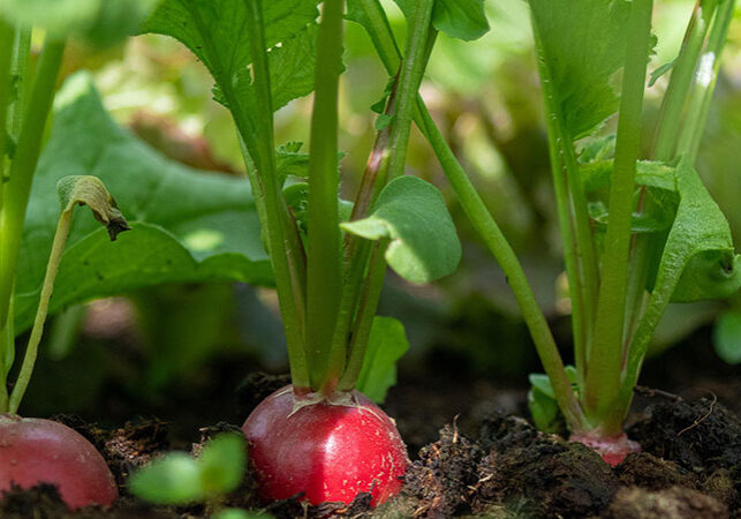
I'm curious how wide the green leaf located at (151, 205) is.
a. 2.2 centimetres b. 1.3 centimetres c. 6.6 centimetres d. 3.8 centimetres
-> d.
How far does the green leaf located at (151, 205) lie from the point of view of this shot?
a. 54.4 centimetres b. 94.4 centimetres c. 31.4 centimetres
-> c.
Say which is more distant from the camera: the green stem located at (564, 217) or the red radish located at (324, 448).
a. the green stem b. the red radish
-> a.
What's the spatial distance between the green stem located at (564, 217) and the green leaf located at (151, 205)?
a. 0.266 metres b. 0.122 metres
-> b.
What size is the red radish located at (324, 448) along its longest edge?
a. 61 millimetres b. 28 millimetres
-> b.
